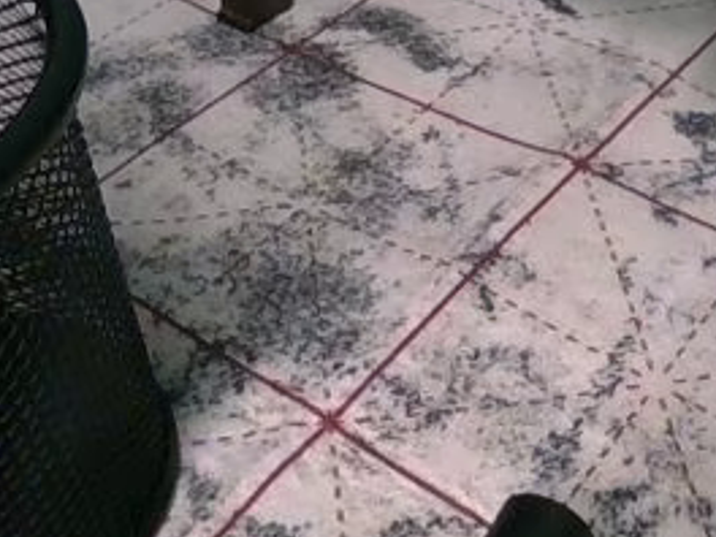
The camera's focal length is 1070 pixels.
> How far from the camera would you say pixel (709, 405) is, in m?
I'd say 0.223m.
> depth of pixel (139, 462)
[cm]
It's roughly 20.4cm from the lens.
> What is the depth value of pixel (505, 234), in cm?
Close to 26.5cm.
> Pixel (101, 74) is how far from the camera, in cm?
Pixel (101, 74) sits about 32.3cm away.
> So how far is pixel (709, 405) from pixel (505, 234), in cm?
Looks like 6.8cm.
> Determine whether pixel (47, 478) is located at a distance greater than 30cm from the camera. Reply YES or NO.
NO
